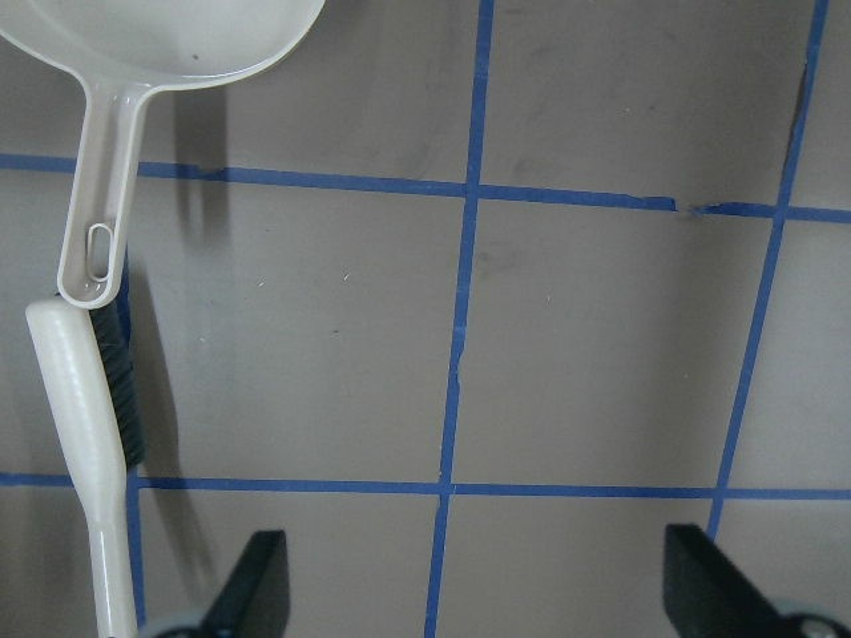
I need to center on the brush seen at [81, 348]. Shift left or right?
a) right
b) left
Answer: b
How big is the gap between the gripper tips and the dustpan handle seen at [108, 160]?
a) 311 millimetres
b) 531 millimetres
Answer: a
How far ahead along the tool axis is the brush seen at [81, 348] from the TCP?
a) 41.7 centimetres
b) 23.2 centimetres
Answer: b
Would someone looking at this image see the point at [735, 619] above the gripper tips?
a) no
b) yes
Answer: a
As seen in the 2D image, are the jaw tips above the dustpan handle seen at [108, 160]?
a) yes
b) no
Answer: b
